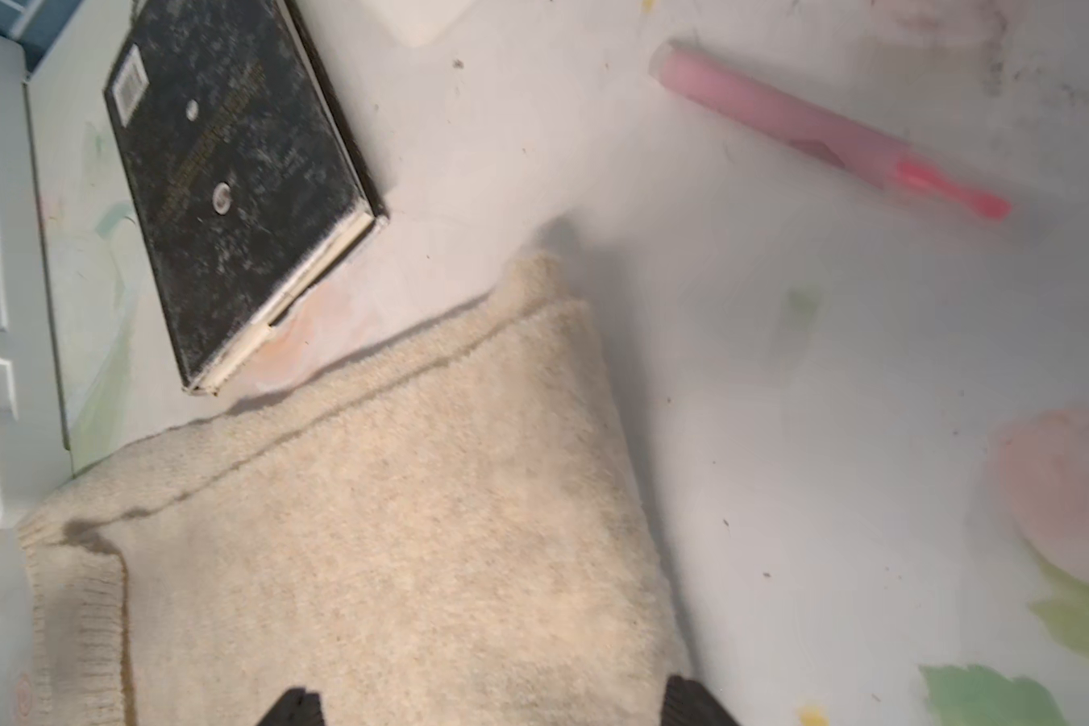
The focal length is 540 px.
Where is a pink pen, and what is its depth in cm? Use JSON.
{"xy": [818, 120], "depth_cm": 16.2}
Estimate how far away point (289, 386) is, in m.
0.28
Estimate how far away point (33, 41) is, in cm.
47.1
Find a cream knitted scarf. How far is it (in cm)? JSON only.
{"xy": [408, 520], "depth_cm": 21.8}
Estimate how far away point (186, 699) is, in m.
0.29
